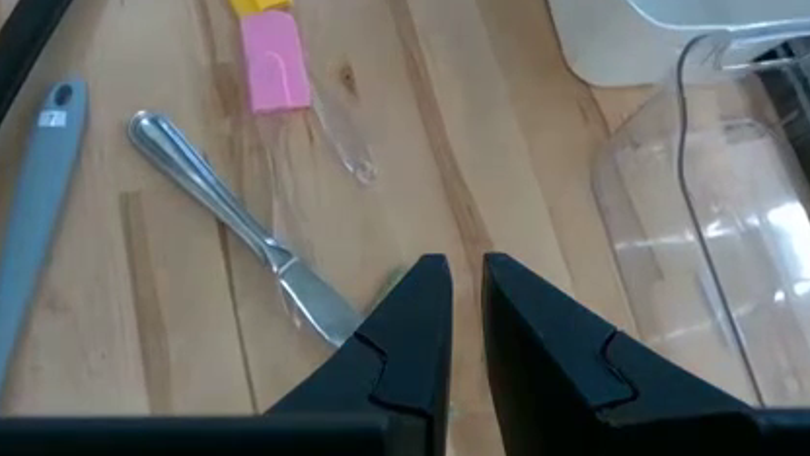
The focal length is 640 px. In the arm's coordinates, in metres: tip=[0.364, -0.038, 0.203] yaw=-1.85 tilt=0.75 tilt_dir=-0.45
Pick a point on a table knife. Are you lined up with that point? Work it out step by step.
Table knife: at (234, 223)
Going straight down, the gripper lands at: (365, 380)
Error right in the picture ≈ -0.068 m
Error up in the picture ≈ 0.072 m
Picture right, in the arm's axes = (cos(yaw), sin(yaw)) = (cos(-1.85), sin(-1.85)) = (-0.276, -0.961)
Picture up, in the arm's axes = (-sin(yaw), cos(yaw)) = (0.961, -0.276)
Move = error right × picture right + error up × picture up = -0.068 × (-0.276, -0.961) + 0.072 × (0.961, -0.276) = (0.088, 0.045) m
Target = tip + move = (0.364, -0.038) + (0.088, 0.045) = (0.452, 0.007) m
Distance to move = √(0.088² + 0.045²) = 0.099 m
Lined up (within 0.02 m)? 0.099 ≥ 0.02, so no
